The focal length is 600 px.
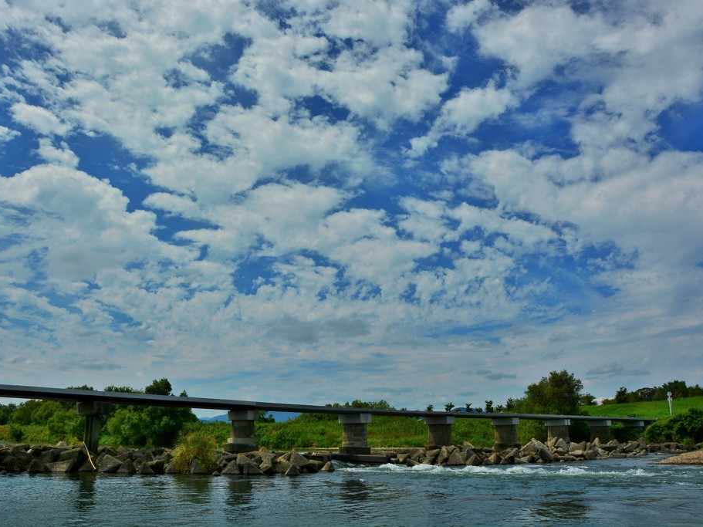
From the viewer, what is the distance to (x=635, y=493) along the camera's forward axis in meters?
25.7

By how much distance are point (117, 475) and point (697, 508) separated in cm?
2974

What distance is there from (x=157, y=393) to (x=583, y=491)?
2463 inches

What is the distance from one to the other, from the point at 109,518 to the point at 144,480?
565 inches

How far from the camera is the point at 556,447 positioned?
58.1m

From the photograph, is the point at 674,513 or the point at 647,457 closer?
the point at 674,513

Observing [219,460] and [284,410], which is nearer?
[219,460]

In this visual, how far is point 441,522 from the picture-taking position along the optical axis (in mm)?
18566

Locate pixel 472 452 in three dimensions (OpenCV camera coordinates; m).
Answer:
(9.63, 15.09, 48.17)

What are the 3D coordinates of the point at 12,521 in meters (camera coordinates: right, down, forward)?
(-10.46, 7.97, 18.33)

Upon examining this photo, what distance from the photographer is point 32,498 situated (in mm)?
23710

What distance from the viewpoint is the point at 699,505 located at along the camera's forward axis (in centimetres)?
2136

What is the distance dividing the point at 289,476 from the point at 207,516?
58.3 ft

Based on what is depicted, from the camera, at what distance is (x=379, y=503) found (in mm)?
23573

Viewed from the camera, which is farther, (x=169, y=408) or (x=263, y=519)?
(x=169, y=408)

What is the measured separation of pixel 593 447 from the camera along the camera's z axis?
61469 millimetres

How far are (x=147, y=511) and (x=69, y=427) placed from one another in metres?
65.4

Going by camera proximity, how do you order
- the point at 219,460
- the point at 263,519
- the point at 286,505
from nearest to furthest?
the point at 263,519
the point at 286,505
the point at 219,460

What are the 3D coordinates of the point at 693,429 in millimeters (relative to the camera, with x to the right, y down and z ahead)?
(36994, 18015, 66087)

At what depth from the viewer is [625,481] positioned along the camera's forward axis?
1220 inches

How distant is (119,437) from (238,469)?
35.3 m

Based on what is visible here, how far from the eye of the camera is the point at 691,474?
34.0 meters

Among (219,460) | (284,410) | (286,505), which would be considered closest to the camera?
(286,505)
